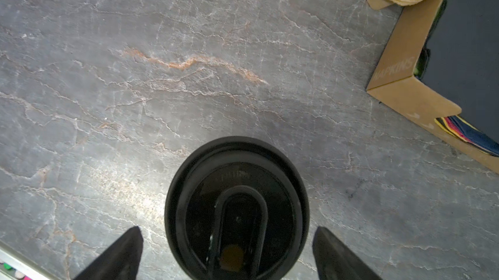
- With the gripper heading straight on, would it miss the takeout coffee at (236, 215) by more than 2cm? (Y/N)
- N.
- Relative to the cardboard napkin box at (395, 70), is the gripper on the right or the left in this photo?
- Left.
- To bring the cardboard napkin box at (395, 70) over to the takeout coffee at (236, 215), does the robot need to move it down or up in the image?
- Down.
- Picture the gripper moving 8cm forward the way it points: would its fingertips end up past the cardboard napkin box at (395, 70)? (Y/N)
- N.
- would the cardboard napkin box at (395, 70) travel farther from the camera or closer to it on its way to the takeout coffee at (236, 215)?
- Closer.
